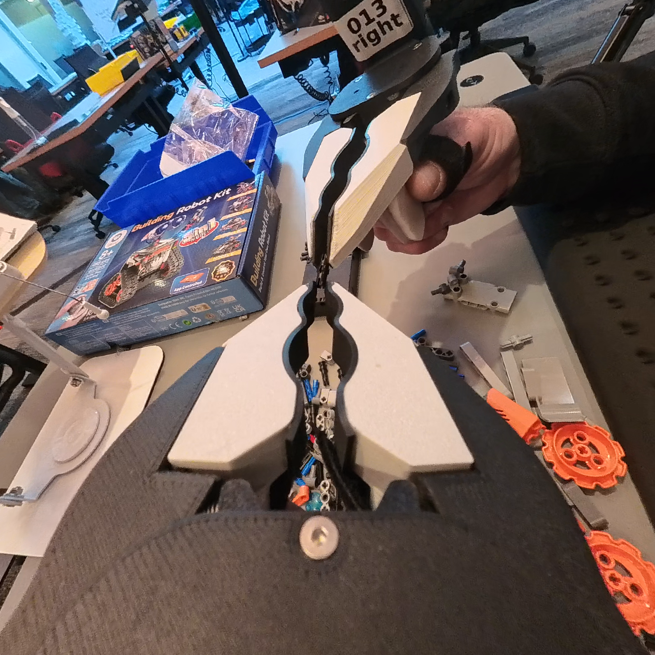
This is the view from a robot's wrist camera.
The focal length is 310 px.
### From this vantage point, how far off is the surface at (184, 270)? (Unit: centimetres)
38.3 centimetres

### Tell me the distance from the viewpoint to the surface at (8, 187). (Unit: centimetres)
288.5 centimetres

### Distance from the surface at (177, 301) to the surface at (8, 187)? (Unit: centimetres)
402.2 centimetres

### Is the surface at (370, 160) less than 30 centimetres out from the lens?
yes

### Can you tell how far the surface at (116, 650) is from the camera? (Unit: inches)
1.6 inches

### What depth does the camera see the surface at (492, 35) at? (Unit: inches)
85.5 inches

